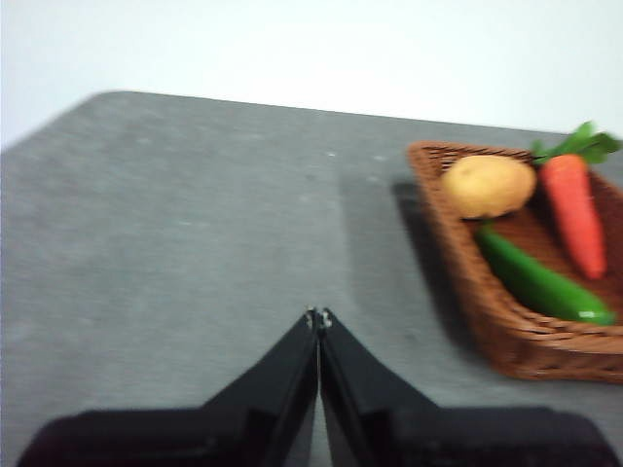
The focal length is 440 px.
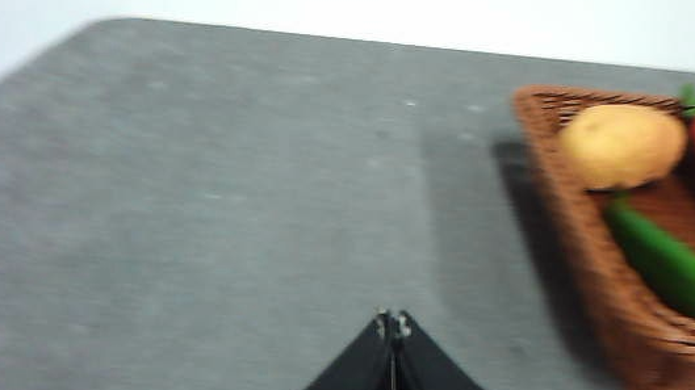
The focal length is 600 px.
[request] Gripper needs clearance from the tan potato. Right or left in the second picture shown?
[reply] left
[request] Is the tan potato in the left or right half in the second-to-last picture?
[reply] right
